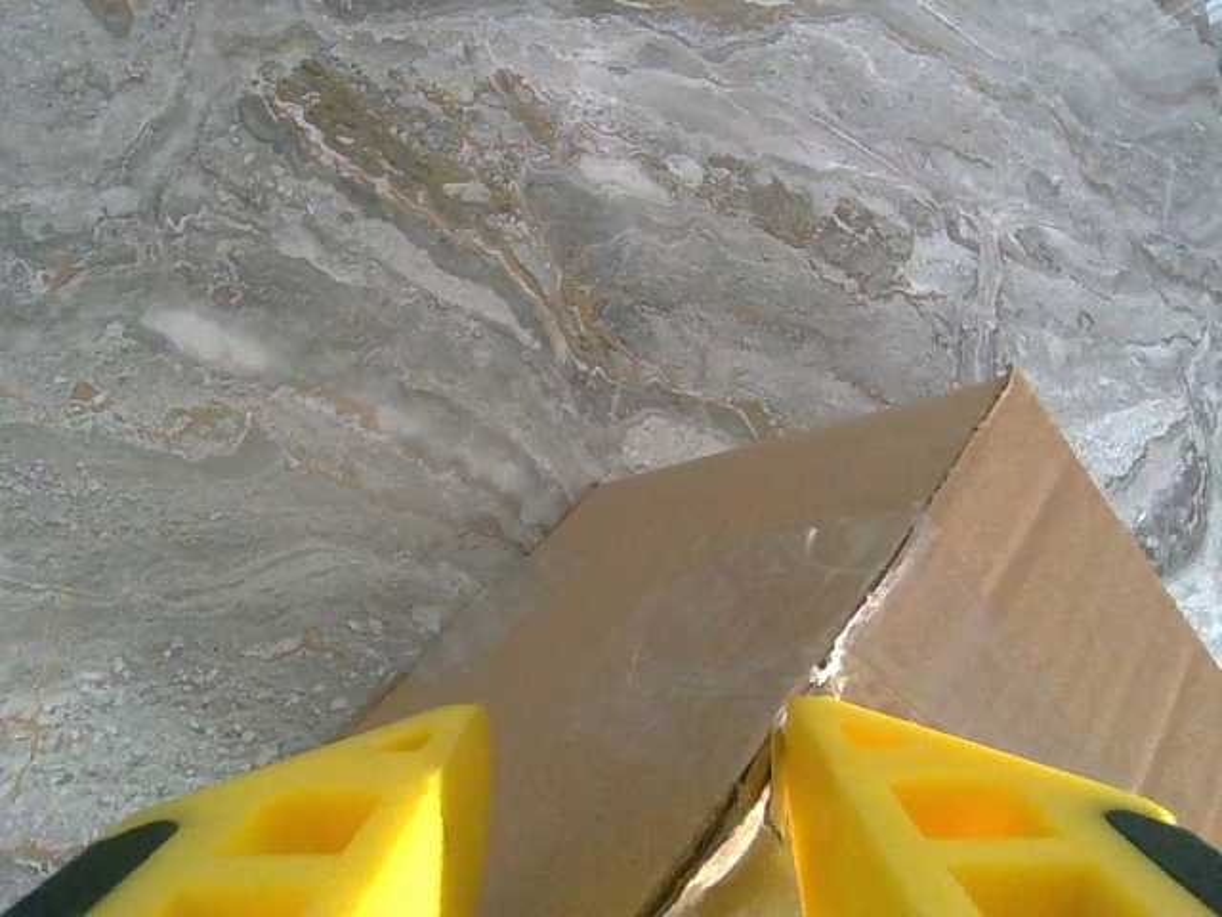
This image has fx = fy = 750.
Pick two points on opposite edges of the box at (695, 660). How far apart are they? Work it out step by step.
Real span: about 19.1 cm
Edge pixels: (379, 700), (1171, 600)
Span in the image = sqrt((1171 - 379)^2 + (700 - 600)^2) = 798 px
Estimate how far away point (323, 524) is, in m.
0.222
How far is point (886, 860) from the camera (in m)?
0.057
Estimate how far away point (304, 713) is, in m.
0.214
